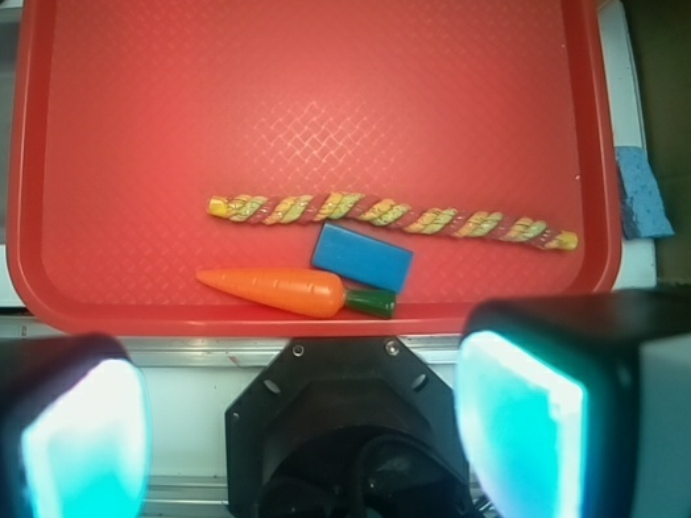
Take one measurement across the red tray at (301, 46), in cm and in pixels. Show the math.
Actual span ≈ 41.7 cm
Opposite edges: (13, 121), (609, 121)
Apparent span = 609 - 13 = 596 px
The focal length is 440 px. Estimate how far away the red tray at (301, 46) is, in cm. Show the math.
Distance from the camera = focal length × actual span / apparent span = 440 × 41.7 / 596 = 30.8 cm
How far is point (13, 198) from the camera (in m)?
0.286
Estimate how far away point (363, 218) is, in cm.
28.7
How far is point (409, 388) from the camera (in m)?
0.270
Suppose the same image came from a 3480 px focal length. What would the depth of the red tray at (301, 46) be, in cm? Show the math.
Distance from the camera = focal length × actual span / apparent span = 3480 × 41.7 / 596 = 243.5 cm
